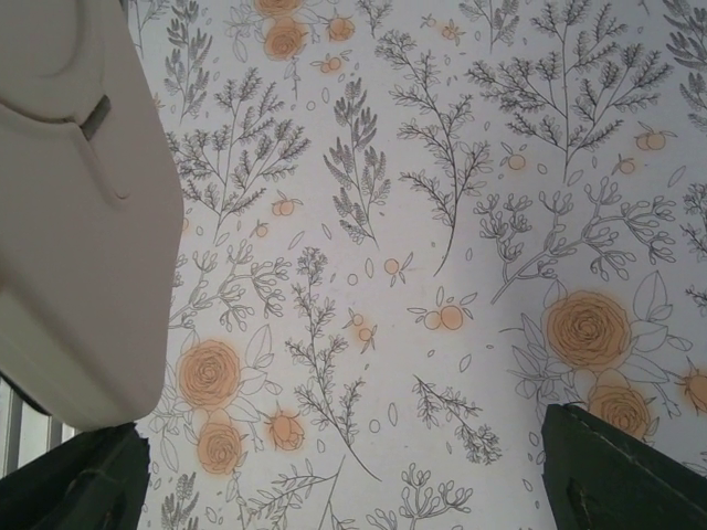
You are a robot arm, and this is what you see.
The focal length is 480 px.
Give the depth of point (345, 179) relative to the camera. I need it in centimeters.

28.2

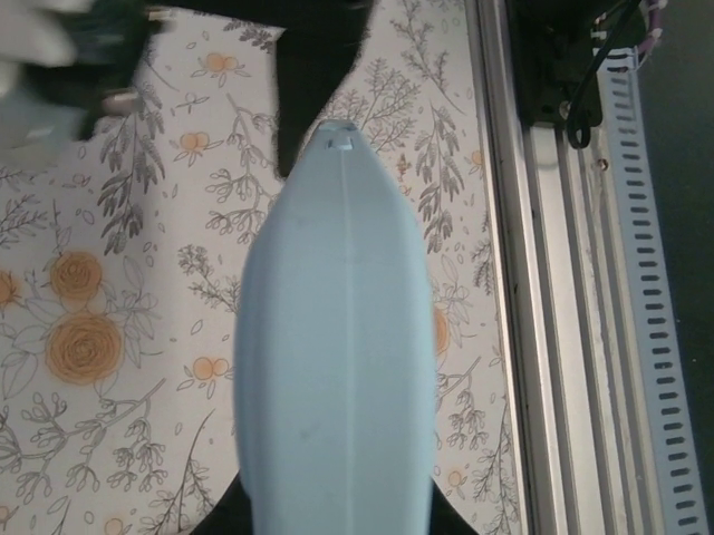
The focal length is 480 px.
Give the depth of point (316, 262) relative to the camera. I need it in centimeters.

6.8

